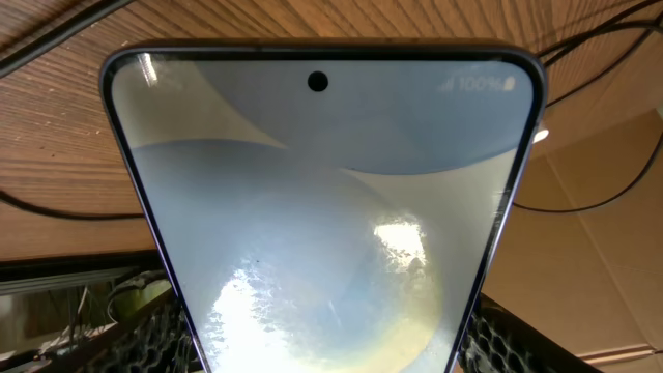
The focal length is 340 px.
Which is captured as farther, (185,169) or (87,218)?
(87,218)

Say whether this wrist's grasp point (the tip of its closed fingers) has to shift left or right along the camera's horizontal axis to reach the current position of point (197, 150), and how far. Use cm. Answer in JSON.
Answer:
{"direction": "left", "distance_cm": 2.6}

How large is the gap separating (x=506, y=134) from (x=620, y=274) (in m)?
0.870

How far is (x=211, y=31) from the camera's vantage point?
147mm

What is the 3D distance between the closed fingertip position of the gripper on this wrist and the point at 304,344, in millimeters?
14

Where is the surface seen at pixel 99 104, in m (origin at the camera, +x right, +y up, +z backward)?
(-0.115, 0.041, -0.165)

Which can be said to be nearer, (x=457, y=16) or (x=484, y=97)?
(x=484, y=97)

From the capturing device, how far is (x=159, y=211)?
0.074m

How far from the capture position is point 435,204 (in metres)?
0.071

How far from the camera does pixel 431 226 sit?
74mm

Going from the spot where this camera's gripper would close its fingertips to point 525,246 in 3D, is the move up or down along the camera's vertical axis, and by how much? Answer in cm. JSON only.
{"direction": "down", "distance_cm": 10.4}

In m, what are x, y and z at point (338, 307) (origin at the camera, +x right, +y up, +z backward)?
(0.001, -0.032, -0.089)

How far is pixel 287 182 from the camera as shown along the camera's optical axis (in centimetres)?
7.0

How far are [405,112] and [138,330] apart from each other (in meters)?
0.068

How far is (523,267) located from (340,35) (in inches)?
31.20

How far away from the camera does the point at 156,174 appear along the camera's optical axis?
0.069 meters

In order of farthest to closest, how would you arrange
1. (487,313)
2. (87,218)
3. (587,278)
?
(587,278), (87,218), (487,313)

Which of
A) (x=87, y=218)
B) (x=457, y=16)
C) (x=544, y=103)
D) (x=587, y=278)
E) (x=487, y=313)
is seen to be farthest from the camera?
(x=587, y=278)

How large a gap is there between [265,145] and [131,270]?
0.435m

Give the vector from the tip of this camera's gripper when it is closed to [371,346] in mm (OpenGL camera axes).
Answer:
(12, -12, -2)

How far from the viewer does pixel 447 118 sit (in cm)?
6.1

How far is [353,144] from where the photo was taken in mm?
65

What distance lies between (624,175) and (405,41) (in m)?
0.896

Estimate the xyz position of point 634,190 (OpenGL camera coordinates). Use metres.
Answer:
(0.633, -0.006, -0.697)

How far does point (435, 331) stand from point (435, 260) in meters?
0.024

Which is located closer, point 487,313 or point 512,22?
point 487,313

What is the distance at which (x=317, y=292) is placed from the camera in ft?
0.283
